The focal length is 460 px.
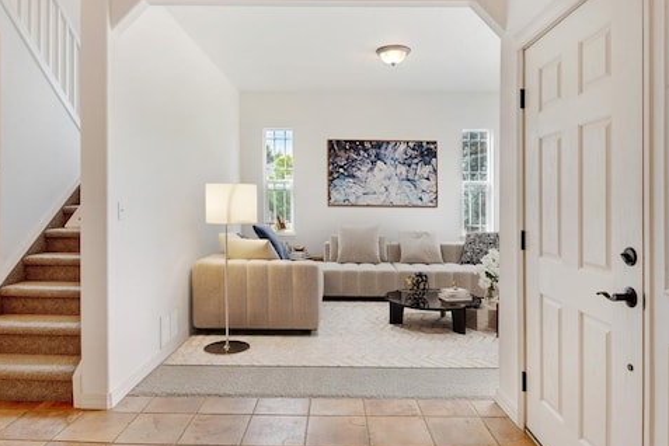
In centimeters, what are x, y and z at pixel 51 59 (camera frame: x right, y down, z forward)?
(-245, -142, 394)

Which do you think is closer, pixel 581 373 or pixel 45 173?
pixel 581 373

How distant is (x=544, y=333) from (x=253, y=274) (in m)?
2.58

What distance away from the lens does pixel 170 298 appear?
12.3ft

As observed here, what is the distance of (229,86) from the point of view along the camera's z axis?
19.7ft

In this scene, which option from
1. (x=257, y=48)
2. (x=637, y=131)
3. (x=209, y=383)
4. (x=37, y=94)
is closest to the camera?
(x=637, y=131)

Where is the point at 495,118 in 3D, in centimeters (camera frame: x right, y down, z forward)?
(232, -151, 665)

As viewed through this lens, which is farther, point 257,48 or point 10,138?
point 257,48

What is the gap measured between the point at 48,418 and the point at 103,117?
1.70 metres

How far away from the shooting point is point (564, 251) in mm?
2051

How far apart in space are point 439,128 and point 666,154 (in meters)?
5.43

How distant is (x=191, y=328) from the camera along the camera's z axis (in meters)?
4.27

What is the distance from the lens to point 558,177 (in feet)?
6.82

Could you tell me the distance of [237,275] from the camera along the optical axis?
4.19 metres

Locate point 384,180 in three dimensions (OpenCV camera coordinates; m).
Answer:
(0.73, -0.63, 6.70)

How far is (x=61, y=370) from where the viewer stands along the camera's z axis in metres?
2.78

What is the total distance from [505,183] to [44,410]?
2930mm

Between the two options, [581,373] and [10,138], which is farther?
[10,138]

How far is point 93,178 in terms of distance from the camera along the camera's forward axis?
104 inches

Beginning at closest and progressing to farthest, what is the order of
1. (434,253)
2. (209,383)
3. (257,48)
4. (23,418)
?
(23,418) < (209,383) < (257,48) < (434,253)

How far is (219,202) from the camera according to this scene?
3.92 meters

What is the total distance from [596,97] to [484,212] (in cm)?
516

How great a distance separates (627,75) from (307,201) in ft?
17.5
